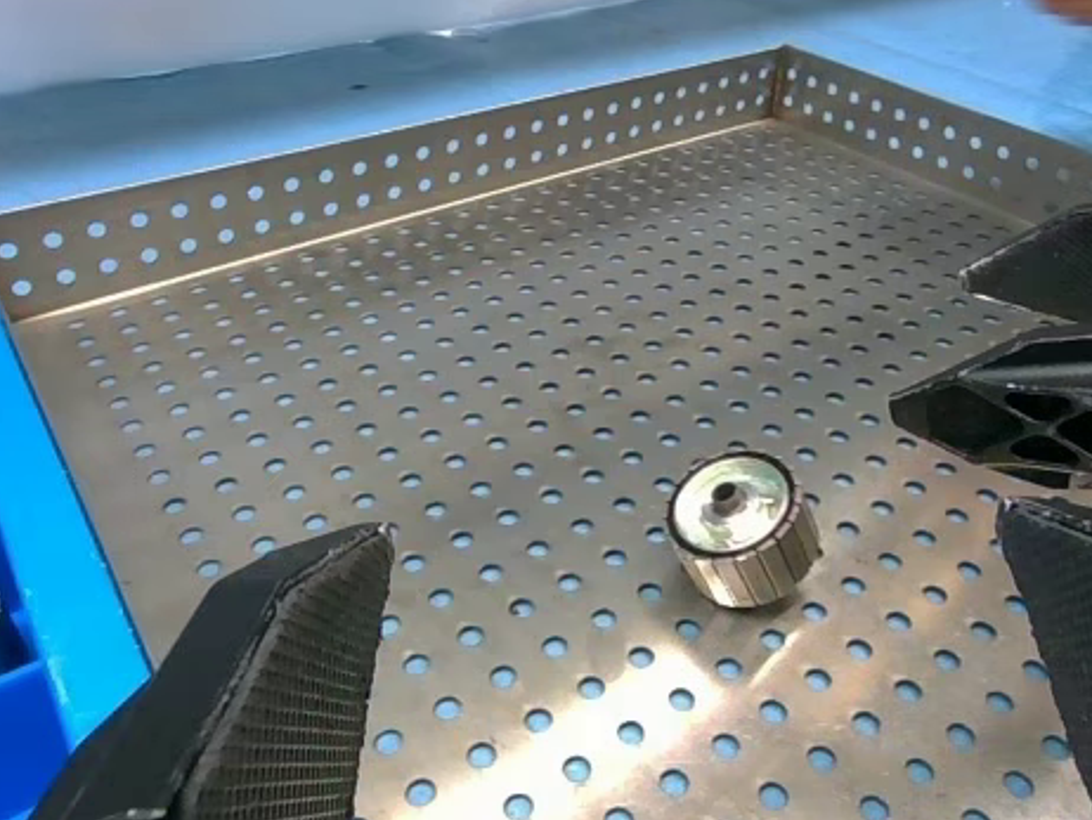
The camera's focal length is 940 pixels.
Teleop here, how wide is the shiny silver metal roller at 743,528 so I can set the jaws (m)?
0.037 meters

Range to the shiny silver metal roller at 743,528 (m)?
0.250 meters

